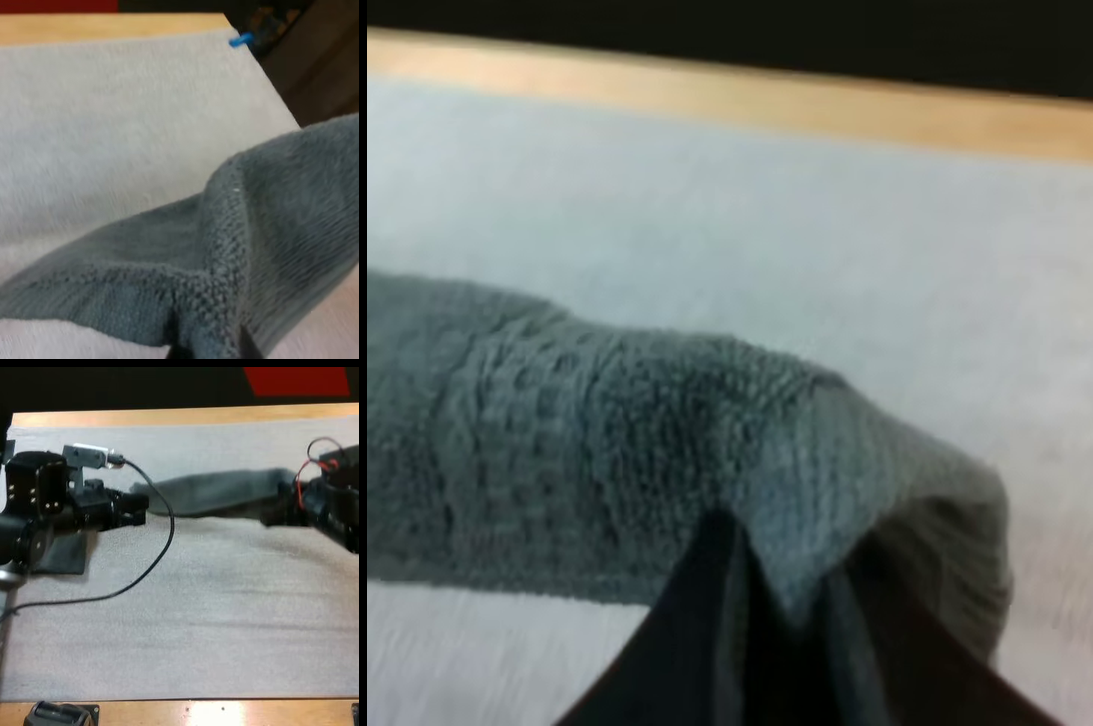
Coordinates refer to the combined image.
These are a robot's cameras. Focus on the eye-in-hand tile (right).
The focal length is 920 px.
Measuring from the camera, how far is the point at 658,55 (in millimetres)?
667

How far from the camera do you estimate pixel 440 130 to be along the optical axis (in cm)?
65.4

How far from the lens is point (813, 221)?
54.8 cm

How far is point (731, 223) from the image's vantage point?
560mm

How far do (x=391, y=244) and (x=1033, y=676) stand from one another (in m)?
0.460

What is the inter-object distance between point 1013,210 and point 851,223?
0.090 meters

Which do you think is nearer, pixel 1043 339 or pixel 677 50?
pixel 1043 339

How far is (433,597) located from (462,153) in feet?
1.031

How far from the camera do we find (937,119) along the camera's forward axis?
0.571 meters

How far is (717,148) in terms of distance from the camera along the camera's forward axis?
0.595 m

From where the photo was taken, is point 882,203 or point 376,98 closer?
point 882,203

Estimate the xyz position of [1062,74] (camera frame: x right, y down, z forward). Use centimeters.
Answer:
(21.2, -18.4, 59.6)

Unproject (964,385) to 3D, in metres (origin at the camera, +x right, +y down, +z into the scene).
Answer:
(0.121, 0.011, 0.473)

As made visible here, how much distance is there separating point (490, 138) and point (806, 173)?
227mm

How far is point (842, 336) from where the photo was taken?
503 mm

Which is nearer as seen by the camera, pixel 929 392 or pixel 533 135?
pixel 929 392

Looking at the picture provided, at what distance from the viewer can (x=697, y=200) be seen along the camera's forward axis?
575 mm
